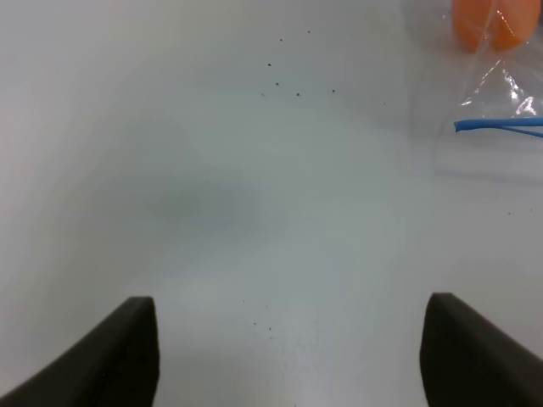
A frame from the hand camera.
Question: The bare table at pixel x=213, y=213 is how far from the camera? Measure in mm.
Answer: about 407 millimeters

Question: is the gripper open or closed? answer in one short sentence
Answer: it's open.

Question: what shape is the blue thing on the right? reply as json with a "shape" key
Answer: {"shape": "long and thin"}

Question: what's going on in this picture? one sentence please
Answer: two dark gripper tips hover over a pale, mostly empty surface with a few dark specks, and at the top right there's something orange with clear plastic and a thin blue strip.

